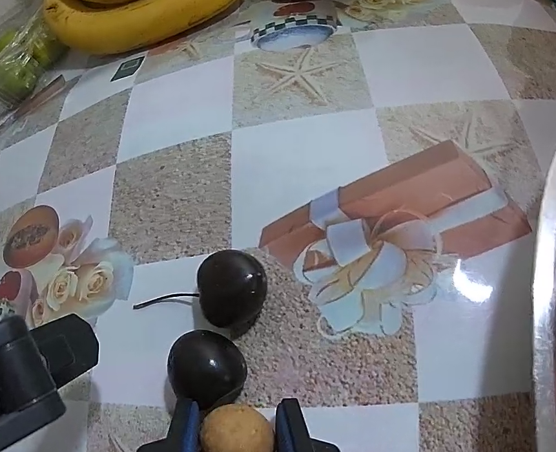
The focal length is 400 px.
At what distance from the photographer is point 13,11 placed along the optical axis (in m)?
0.328

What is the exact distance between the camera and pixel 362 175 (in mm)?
157

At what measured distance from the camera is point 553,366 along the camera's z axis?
3.17 inches

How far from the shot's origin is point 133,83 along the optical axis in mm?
233

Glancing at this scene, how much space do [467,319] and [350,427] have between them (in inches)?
2.13

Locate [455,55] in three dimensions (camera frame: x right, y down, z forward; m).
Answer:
(0.091, -0.091, 0.176)

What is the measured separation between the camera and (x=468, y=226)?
0.136 meters

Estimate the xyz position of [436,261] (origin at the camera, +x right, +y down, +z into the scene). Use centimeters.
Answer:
(5.7, 1.1, 13.4)

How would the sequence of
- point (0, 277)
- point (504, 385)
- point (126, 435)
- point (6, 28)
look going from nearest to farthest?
point (504, 385) < point (126, 435) < point (0, 277) < point (6, 28)

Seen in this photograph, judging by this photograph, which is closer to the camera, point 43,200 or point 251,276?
point 251,276

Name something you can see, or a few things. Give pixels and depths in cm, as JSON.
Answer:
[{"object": "tabletop", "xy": [299, 175], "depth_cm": 16.4}, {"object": "small tan fruit", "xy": [238, 450], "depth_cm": 10.0}, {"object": "cherries", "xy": [232, 288], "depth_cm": 13.0}, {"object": "bowl", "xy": [551, 253], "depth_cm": 9.4}]

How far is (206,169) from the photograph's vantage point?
7.07 inches

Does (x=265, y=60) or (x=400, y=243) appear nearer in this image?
(x=400, y=243)

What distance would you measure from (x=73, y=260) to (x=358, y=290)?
140 mm

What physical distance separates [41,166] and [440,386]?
25.7cm

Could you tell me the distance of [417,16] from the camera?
19.7cm

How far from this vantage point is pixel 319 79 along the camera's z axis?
18.8cm

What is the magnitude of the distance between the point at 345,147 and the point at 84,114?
17.7cm
